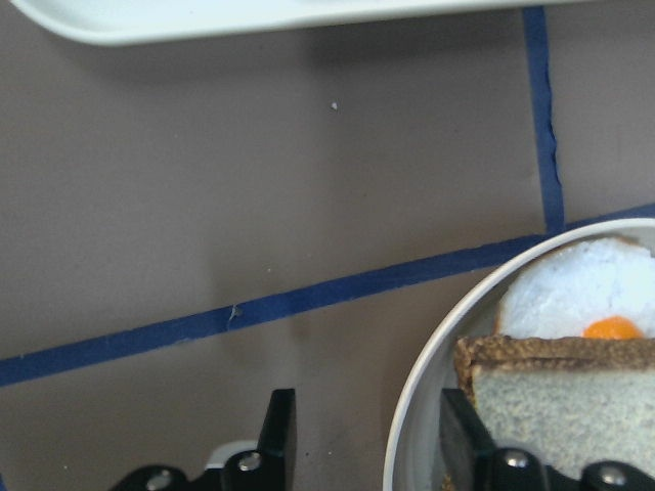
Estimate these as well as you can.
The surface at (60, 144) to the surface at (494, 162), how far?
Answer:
16.4 cm
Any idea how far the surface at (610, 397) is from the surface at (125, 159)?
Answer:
18.9 cm
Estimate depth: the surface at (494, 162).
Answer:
19.6 cm
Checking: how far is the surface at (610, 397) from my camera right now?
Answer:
16.4 cm
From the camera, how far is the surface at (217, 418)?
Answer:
18.8 cm
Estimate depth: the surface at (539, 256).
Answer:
18.0 cm
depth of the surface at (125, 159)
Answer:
16.7 cm
